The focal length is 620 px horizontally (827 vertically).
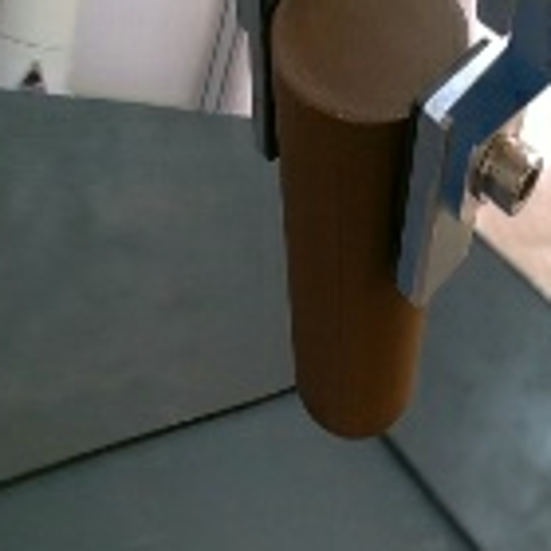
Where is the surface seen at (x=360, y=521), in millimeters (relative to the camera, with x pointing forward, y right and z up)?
(538, 76, -165)

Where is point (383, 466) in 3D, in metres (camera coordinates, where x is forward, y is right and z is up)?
(0.603, 0.108, -0.143)

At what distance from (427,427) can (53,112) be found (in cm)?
40.8

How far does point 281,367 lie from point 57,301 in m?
0.230

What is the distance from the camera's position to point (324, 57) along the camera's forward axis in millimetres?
120

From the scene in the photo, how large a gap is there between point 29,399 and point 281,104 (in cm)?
37.4

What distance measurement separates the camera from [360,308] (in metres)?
0.145

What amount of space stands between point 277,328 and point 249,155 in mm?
130

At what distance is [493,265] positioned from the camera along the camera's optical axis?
0.673 meters

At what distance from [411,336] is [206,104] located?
1.033m

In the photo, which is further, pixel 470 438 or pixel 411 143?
pixel 470 438

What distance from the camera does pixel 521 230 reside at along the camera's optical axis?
742 millimetres

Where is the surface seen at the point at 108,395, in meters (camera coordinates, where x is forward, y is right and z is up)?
(0.485, -0.129, -0.071)

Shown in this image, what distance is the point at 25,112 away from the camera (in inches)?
18.13

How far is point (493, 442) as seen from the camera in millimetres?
592

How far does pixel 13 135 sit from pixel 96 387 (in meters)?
0.150

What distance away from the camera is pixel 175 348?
53.0 centimetres

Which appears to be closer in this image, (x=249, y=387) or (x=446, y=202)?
(x=446, y=202)

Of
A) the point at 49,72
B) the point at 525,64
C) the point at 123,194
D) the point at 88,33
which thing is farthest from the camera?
the point at 88,33

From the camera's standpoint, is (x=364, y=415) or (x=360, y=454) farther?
(x=360, y=454)

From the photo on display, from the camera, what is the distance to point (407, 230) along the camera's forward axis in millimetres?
123

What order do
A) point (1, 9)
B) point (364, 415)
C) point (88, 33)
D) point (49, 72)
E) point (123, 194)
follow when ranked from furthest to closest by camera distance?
point (88, 33)
point (49, 72)
point (1, 9)
point (123, 194)
point (364, 415)

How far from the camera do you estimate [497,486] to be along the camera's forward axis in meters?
0.574
